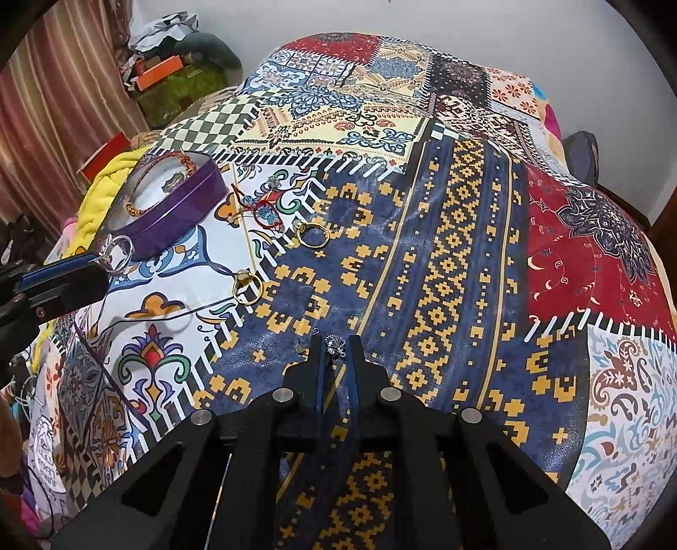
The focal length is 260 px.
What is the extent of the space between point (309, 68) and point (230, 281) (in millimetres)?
567

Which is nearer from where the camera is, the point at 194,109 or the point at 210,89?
the point at 194,109

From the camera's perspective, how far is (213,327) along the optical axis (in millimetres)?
133

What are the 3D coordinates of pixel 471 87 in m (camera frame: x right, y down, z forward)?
(0.307, -0.417, 0.389)

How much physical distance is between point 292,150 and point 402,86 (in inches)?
15.87

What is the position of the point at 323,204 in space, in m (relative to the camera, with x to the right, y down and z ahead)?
(-0.004, -0.052, 0.175)

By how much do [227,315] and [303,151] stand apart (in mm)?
134

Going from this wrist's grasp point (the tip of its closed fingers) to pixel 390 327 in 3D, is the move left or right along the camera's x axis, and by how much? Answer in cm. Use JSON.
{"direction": "right", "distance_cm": 2.9}

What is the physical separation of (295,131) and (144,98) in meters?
1.680

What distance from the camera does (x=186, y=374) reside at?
0.117 meters

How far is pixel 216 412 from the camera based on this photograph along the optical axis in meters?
0.106

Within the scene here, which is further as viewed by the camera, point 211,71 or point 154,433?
point 211,71

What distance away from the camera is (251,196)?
0.611 feet

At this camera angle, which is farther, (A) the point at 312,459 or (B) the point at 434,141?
(B) the point at 434,141

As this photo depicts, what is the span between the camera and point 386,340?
0.124 m

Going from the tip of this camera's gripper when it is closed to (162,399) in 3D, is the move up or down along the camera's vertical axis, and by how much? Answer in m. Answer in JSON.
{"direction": "down", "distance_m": 0.026}

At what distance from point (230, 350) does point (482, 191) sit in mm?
186

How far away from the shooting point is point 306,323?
13.0 cm

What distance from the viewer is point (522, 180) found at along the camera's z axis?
0.482 ft

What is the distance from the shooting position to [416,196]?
6.31 inches

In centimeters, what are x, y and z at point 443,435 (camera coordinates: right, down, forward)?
(3.3, 4.5, 6.0)

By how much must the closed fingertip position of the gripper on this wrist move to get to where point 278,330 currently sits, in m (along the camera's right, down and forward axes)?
(-0.027, -0.011, 0.000)

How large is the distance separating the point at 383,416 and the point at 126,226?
0.185 metres

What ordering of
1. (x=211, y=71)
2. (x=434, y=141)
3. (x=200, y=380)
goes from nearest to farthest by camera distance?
(x=200, y=380)
(x=434, y=141)
(x=211, y=71)

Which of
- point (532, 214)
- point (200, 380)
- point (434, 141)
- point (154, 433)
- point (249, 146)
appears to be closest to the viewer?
point (154, 433)

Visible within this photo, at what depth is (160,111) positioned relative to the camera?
1107 mm

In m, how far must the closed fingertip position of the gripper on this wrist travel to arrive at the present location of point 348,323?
0.017
